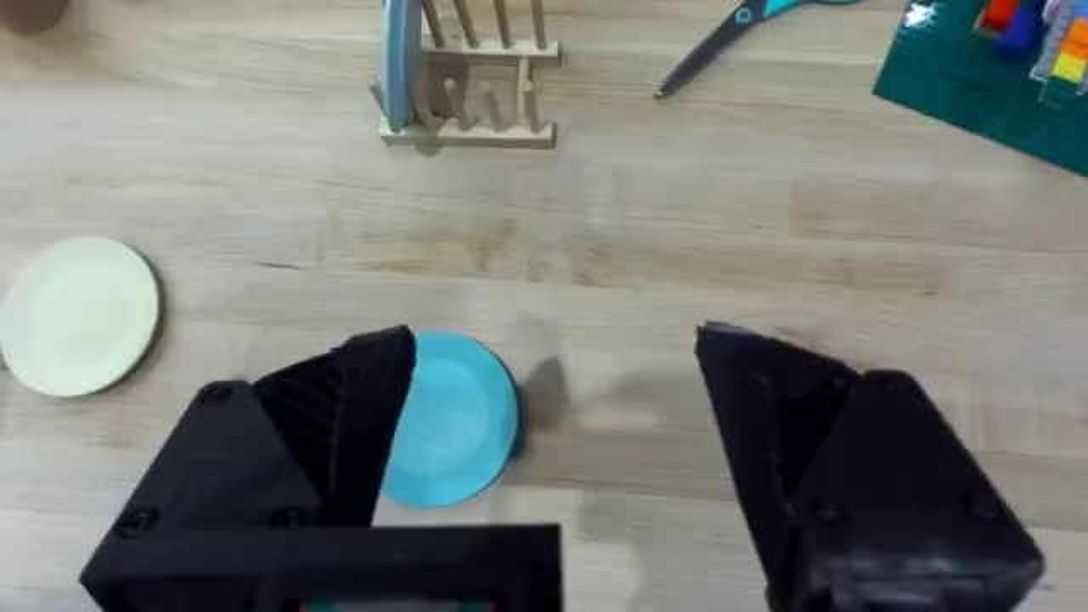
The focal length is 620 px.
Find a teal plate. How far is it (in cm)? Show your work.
Position in the image: (459, 415)
Edge pixels: (438, 505), (475, 342)
Size in the image = √((475 − 438)² + (505 − 342)²) = 167 px
Physical size ≈ 10.8 cm
Distance from the camera = focal length × physical size / size in the image = 620 × 10.8 / 167 = 40.1 cm
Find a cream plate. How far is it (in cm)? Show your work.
Position in the image: (80, 305)
Edge pixels: (18, 378), (139, 257)
Size in the image = √((139 − 18)² + (378 − 257)²) = 171 px
Physical size ≈ 11.7 cm
Distance from the camera = focal length × physical size / size in the image = 620 × 11.7 / 171 = 42.4 cm
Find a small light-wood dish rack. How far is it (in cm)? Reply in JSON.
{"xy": [459, 130], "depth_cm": 44.9}
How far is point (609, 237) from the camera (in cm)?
44.2
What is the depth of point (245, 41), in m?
0.488
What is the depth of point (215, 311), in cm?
44.3
